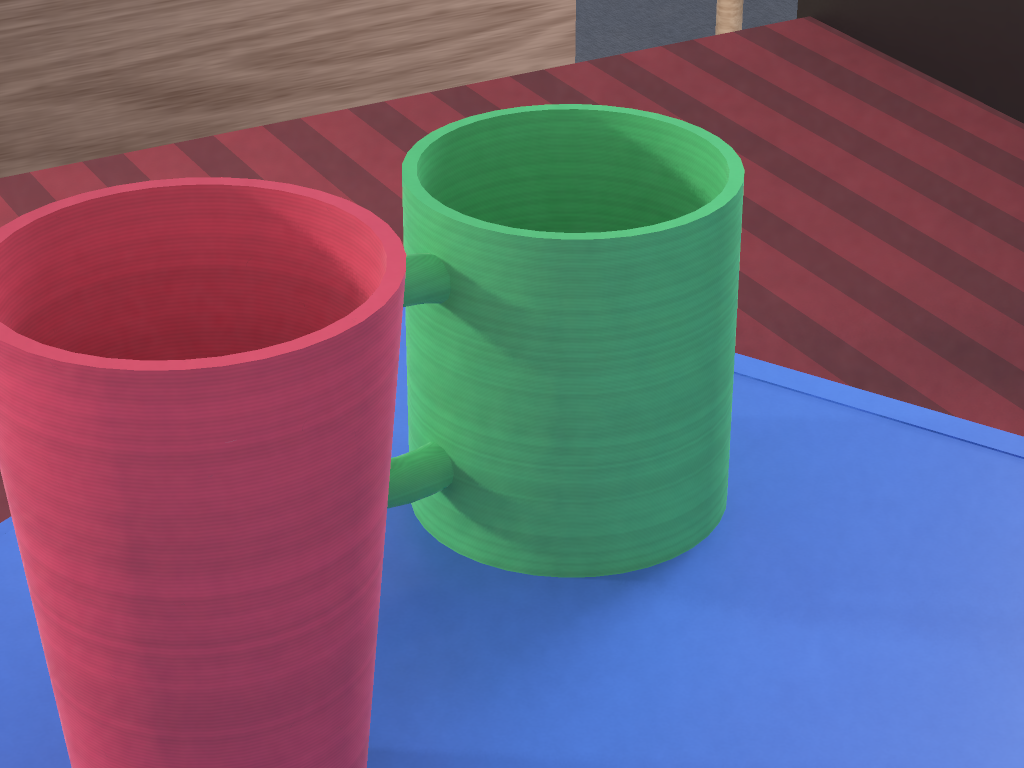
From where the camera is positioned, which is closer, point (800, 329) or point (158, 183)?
point (158, 183)

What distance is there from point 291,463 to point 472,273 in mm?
116

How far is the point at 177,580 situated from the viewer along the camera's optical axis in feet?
1.108

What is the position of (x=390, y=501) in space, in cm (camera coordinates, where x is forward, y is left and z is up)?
(45.9, 2.5, -2.4)

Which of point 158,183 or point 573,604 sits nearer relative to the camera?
point 158,183

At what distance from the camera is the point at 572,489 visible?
1.500 feet

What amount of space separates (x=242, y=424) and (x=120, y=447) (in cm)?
1.8

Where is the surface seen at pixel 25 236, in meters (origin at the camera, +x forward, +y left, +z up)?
(0.360, 0.077, 0.023)

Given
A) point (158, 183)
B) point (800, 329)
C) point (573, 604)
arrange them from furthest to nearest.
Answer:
point (800, 329)
point (573, 604)
point (158, 183)

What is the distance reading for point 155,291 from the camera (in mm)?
379

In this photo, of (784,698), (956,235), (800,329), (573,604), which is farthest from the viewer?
(956,235)

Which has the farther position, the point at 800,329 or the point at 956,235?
the point at 956,235

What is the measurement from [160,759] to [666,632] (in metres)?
0.126

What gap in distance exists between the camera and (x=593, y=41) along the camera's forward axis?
335.7 centimetres

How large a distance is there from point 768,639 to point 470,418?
0.242 feet

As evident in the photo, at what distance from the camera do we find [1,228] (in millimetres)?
358

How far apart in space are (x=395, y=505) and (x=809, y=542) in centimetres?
8.8

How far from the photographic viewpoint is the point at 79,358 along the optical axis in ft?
1.050

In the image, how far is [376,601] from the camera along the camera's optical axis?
0.370 meters

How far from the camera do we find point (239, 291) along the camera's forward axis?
14.98 inches

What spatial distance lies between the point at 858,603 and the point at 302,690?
0.145 metres

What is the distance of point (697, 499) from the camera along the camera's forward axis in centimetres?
47.2

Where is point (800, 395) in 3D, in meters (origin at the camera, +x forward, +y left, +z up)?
(0.535, -0.068, -0.003)
